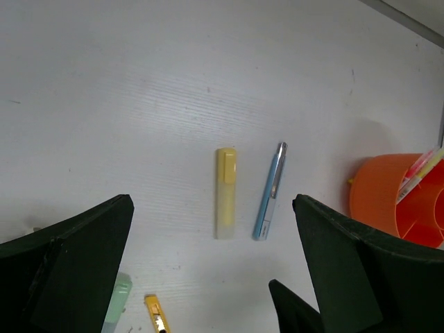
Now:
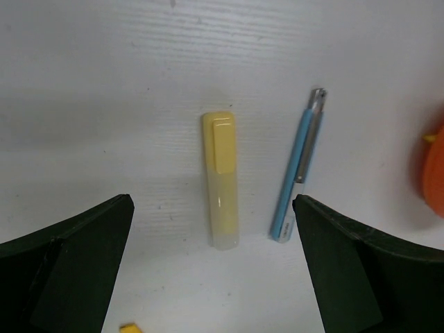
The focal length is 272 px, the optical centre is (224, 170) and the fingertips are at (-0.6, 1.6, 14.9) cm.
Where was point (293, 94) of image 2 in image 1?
[268, 144]
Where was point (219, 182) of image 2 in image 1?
[225, 190]
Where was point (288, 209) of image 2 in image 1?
[265, 216]
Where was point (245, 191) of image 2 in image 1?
[239, 201]
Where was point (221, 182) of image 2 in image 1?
[226, 191]
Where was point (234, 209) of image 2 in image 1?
[233, 210]
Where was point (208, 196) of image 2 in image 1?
[216, 200]
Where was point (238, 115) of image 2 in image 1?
[237, 152]
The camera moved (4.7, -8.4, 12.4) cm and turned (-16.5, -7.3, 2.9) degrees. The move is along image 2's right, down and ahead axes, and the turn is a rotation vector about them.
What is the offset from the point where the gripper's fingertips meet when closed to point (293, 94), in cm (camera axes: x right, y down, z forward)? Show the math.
In image 1: (268, 144)
Lens distortion: small
Corrected for the turn = (268, 144) rotated by (16.5, 7.3, -2.9) degrees = (306, 55)
Shift in y = 55 - 94 = -39 px
Pixels from centre = 55 - 170 = -115 px
Depth = (focal length * move down - pixels from centre * move ahead) / shift = (272 * (-8.4) - (-115) * 12.4) / (-39) = (-2284.8 - (-1426)) / (-39) = -858.8 / (-39) = 22.0 cm
Right of the camera = (x - centre x) * depth / focal length = (293 - 224) * 22.0 / 272 = 5.6 cm
Down from the camera = (y - centre y) * depth / focal length = (94 - 170) * 22.0 / 272 = -6.1 cm
Offset = (right, down, depth) - fingertips = (5.6, -6.1, 22.0) - (-0.6, 1.6, 14.9) = (6.2, -7.7, 7.1) cm
Between the fingers? no
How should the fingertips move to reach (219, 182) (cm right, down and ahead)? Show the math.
In image 1: (225, 190)
Lens distortion: small
Corrected for the turn = (225, 190) rotated by (16.5, 7.3, -2.9) degrees = (259, 109)
Shift in y = 109 - 182 = -73 px
Pixels from centre = 109 - 170 = -61 px
Depth = (focal length * move down - pixels from centre * move ahead) / shift = (272 * (-8.4) - (-61) * 12.4) / (-73) = (-2284.8 - (-756.4)) / (-73) = -1528.4 / (-73) = 20.9 cm
Right of the camera = (x - centre x) * depth / focal length = (219 - 224) * 20.9 / 272 = -0.4 cm
Down from the camera = (y - centre y) * depth / focal length = (182 - 170) * 20.9 / 272 = 0.9 cm
Offset = (right, down, depth) - fingertips = (-0.4, 0.9, 20.9) - (-0.6, 1.6, 14.9) = (0.2, -0.7, 6.0) cm
Between the fingers? no
